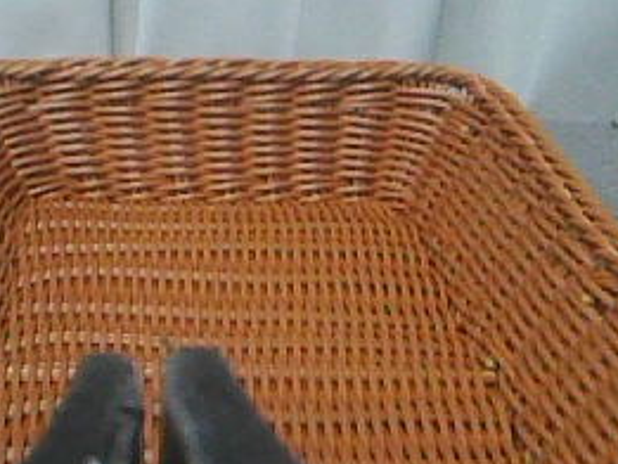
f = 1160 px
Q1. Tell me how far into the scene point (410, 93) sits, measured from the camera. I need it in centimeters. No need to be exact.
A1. Maybe 52 cm.

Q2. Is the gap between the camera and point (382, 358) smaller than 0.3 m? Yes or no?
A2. No.

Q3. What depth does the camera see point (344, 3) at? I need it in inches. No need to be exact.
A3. Around 25 in.

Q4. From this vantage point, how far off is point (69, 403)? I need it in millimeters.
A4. It's roughly 98 mm from the lens.

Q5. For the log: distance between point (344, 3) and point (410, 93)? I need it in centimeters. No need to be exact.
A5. Roughly 14 cm in a straight line.

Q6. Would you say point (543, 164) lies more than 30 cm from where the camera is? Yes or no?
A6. Yes.

